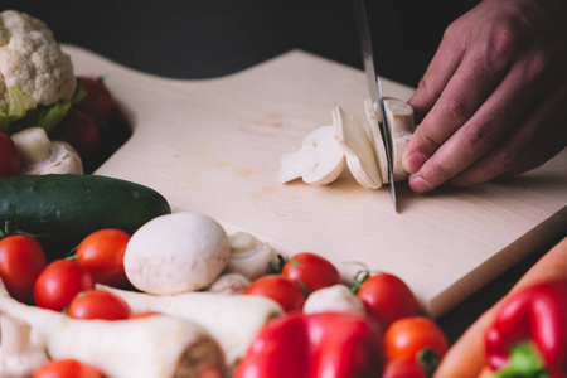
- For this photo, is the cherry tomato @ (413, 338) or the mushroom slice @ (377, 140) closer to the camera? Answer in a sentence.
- The nearer one is the cherry tomato.
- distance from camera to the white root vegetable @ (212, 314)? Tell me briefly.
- 50.9 cm.
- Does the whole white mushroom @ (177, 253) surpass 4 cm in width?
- yep
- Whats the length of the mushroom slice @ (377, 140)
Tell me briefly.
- Probably 5.8 cm.
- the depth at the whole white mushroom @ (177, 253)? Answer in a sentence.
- I'd say 53.8 cm.
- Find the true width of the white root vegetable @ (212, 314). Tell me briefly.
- Looks like 3.7 cm.
